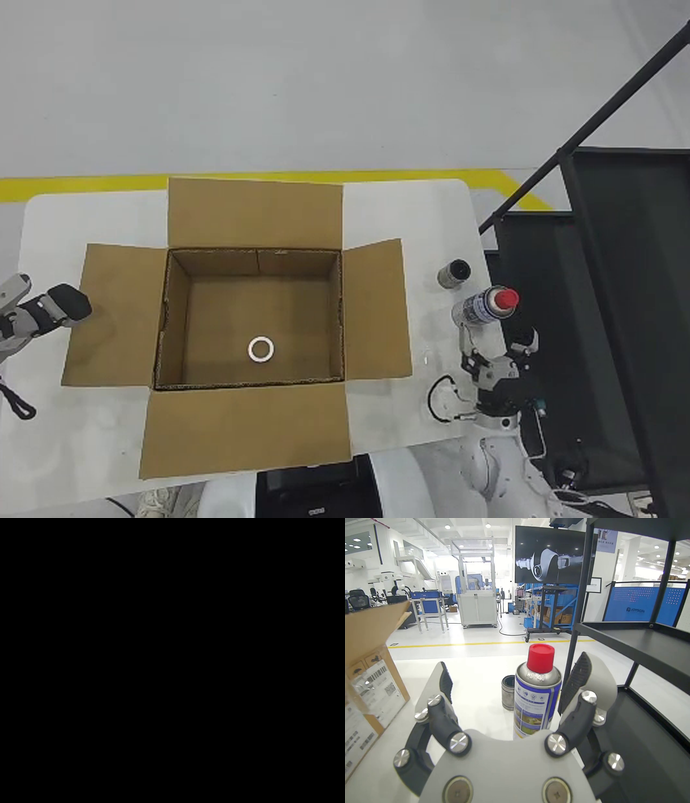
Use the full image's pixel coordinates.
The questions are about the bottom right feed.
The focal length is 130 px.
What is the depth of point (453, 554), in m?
2.809
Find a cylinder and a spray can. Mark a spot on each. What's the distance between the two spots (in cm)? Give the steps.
Cylinder: at (508, 693), depth ≈ 28.2 cm
Spray can: at (537, 693), depth ≈ 15.8 cm
Offset across the image ≈ 5.3 cm
Depth offset = 28.2 - 15.8 = 12.4 cm
Distance = sqrt(offset across the image^2 + depth offset^2) = sqrt(5.3^2 + 12.4^2) = 13.5 cm
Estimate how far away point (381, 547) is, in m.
3.953
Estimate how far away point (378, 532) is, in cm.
375.0
